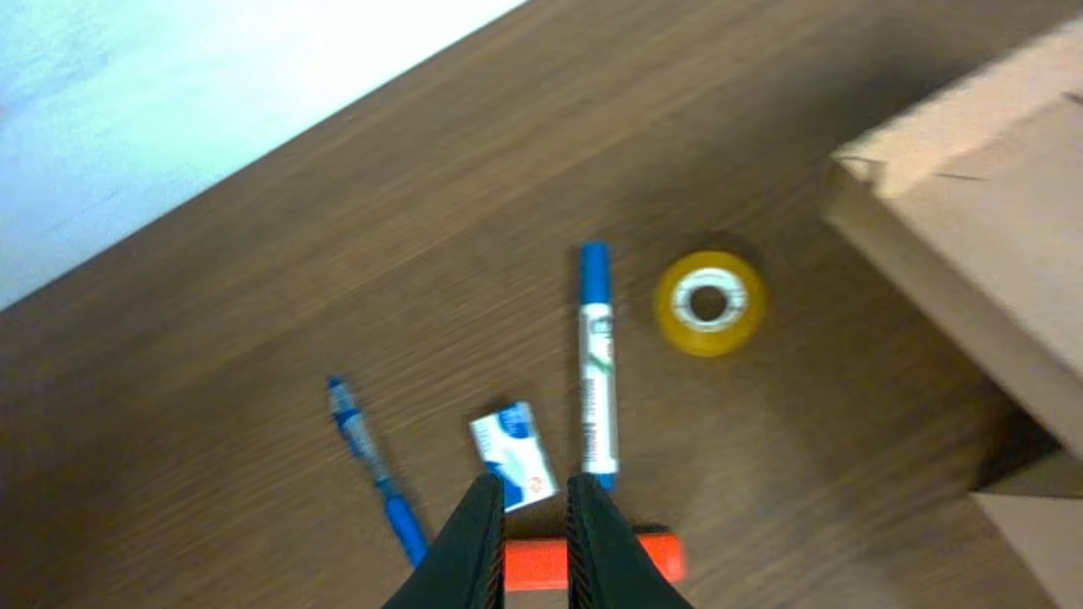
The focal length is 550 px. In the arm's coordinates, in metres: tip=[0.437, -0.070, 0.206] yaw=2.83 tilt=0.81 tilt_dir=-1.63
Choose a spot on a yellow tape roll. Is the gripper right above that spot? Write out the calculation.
Yellow tape roll: pixel (713, 273)
Going straight down, the gripper lands at: (639, 492)
Offset right in the image ≈ 0.047 m
Offset up in the image ≈ 0.115 m
Image right, in the arm's axes = (cos(yaw), sin(yaw)) = (cos(2.83), sin(2.83)) = (-0.952, 0.307)
Image up, in the arm's axes = (-sin(yaw), cos(yaw)) = (-0.307, -0.952)
Move = offset right × image right + offset up × image up = 0.047 × (-0.952, 0.307) + 0.115 × (-0.307, -0.952) = (-0.080, -0.095) m
Target = tip + move = (0.437, -0.070) + (-0.080, -0.095) = (0.357, -0.165) m
Distance to move = √((-0.080)² + (-0.095)²) = 0.124 m
Lined up (within 0.02 m)? 0.124 ≥ 0.02, so no
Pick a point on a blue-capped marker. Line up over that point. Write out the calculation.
Blue-capped marker: pixel (344, 408)
Going straight down, the gripper lands at: (639, 492)
Offset right in the image ≈ -0.178 m
Offset up in the image ≈ 0.048 m
Image right, in the arm's axes = (cos(yaw), sin(yaw)) = (cos(2.83), sin(2.83)) = (-0.952, 0.307)
Image up, in the arm's axes = (-sin(yaw), cos(yaw)) = (-0.307, -0.952)
Move = offset right × image right + offset up × image up = -0.178 × (-0.952, 0.307) + 0.048 × (-0.307, -0.952) = (0.155, -0.100) m
Target = tip + move = (0.437, -0.070) + (0.155, -0.100) = (0.592, -0.170) m
Distance to move = √(0.155² + (-0.100)²) = 0.184 m
Lined up before moving (within 0.02 m)? 0.184 ≥ 0.02, so no
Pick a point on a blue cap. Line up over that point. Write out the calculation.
Blue cap: pixel (596, 251)
Going straight down, the gripper lands at: (639, 492)
Offset right in the image ≈ -0.018 m
Offset up in the image ≈ 0.136 m
Image right, in the arm's axes = (cos(yaw), sin(yaw)) = (cos(2.83), sin(2.83)) = (-0.952, 0.307)
Image up, in the arm's axes = (-sin(yaw), cos(yaw)) = (-0.307, -0.952)
Move = offset right × image right + offset up × image up = -0.018 × (-0.952, 0.307) + 0.136 × (-0.307, -0.952) = (-0.025, -0.135) m
Target = tip + move = (0.437, -0.070) + (-0.025, -0.135) = (0.412, -0.205) m
Distance to move = √((-0.025)² + (-0.135)²) = 0.137 m
Lined up before moving (within 0.02 m)? 0.137 ≥ 0.02, so no
